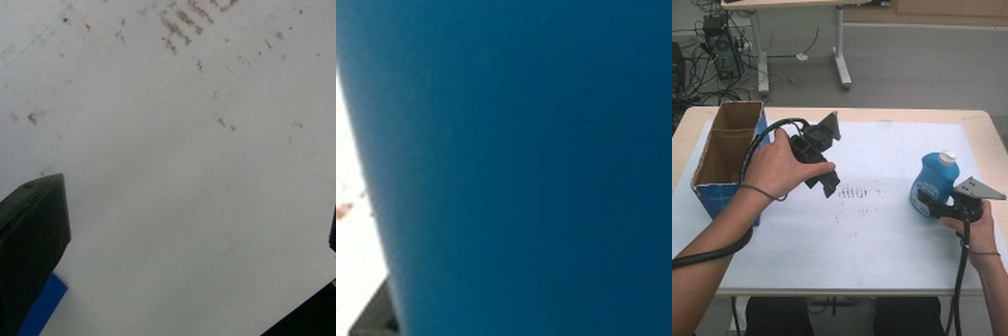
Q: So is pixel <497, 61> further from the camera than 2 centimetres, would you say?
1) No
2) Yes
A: 2
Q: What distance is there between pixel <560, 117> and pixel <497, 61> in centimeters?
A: 0.5 centimetres.
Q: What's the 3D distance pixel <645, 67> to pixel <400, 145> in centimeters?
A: 1.9 centimetres.
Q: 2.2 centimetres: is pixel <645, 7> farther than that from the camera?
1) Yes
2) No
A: 1
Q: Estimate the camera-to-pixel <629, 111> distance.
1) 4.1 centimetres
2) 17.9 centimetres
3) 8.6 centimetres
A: 1
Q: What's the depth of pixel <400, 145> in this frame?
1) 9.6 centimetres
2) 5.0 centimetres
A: 2
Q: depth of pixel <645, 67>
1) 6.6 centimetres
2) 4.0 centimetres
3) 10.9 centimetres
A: 2
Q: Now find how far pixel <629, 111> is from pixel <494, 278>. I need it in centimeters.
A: 1.7 centimetres.
